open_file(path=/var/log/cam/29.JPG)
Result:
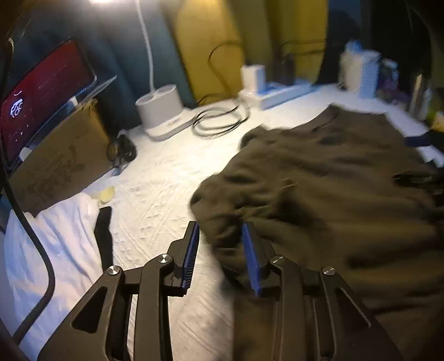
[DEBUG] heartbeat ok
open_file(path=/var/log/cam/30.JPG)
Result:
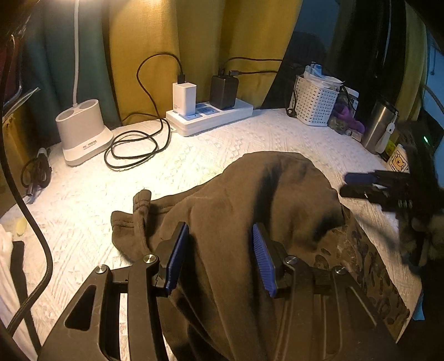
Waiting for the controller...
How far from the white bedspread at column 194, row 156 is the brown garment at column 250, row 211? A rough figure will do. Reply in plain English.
The distance is about 6 inches.

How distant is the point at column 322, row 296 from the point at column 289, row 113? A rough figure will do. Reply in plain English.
The distance is about 18 inches.

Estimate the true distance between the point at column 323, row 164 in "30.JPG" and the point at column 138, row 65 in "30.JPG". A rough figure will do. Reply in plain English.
Estimated: 15 inches.

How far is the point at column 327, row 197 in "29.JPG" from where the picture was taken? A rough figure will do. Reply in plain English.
I'd say 6 inches.

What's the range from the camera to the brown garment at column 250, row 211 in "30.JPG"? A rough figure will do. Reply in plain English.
The camera is 5 inches from the brown garment at column 250, row 211 in "30.JPG".

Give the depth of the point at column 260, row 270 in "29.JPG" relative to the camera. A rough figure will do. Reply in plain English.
Depth: 3 inches.

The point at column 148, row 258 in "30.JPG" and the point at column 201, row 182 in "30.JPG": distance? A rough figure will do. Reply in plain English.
Around 6 inches.

